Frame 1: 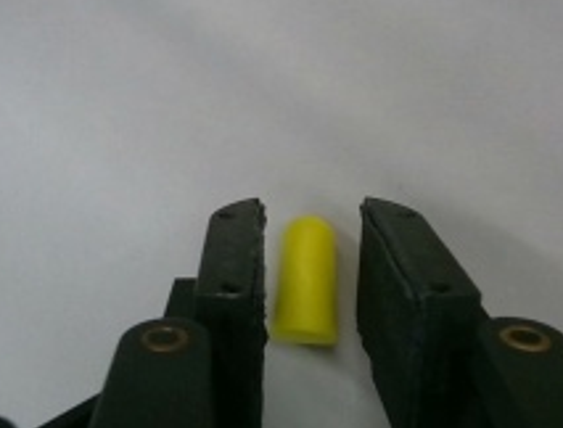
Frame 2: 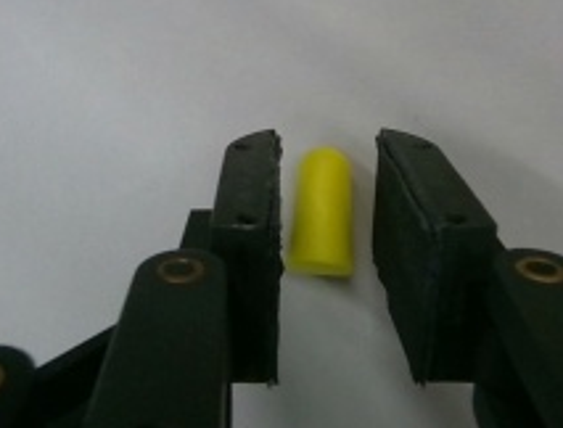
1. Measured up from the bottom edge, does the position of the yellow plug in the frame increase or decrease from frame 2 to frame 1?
decrease
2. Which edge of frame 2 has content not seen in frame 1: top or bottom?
bottom
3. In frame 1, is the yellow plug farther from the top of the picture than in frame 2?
yes
